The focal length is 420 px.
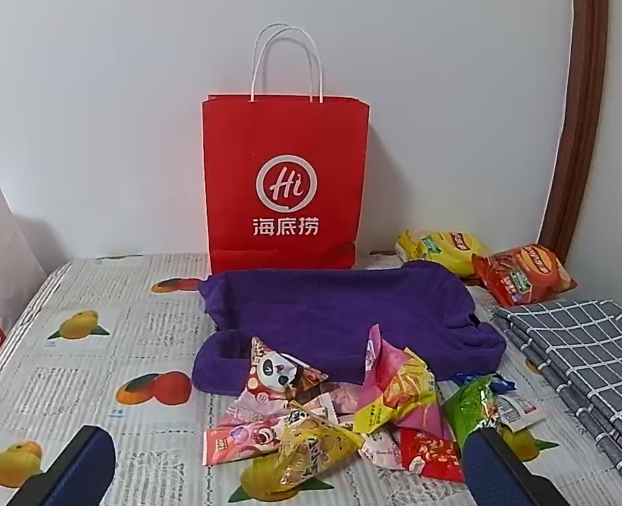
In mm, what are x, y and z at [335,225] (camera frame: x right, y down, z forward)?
(37, -41, 626)

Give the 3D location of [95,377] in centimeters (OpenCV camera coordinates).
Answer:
(-24.1, 13.3, 40.8)

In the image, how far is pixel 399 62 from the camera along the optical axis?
0.64 m

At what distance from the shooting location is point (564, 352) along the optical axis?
448 millimetres

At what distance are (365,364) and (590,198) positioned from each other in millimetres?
673

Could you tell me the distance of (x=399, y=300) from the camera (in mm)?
597

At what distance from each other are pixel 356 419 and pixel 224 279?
292 mm

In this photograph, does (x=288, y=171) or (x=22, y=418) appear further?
(x=288, y=171)

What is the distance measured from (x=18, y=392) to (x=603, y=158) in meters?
1.03

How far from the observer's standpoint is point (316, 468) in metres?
0.29

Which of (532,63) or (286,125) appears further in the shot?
(532,63)

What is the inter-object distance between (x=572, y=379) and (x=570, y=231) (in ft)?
1.61

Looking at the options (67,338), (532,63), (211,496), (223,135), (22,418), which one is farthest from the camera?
(532,63)

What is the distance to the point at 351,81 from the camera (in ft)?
2.12

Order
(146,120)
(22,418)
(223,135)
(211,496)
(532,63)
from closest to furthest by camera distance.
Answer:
(211,496) → (22,418) → (223,135) → (146,120) → (532,63)

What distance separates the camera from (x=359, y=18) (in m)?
0.60

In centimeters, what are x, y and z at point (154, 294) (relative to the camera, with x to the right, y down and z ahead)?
(-22.9, 5.7, 58.3)

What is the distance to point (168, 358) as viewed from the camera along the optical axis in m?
0.45

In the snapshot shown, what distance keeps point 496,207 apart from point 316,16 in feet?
1.65

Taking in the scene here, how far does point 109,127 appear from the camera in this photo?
1.985 feet

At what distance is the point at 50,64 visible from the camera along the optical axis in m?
0.54

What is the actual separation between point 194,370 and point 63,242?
0.44 metres

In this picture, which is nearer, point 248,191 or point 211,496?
point 211,496
